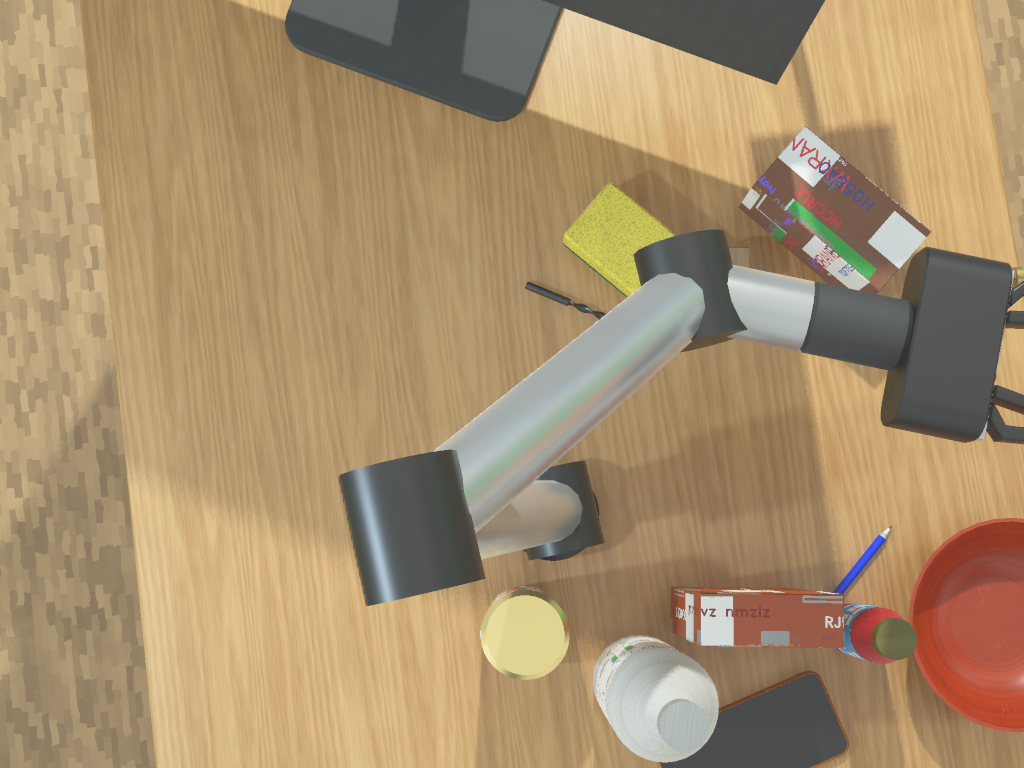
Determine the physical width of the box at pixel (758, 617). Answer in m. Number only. 0.041
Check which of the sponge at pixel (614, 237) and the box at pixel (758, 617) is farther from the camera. sponge
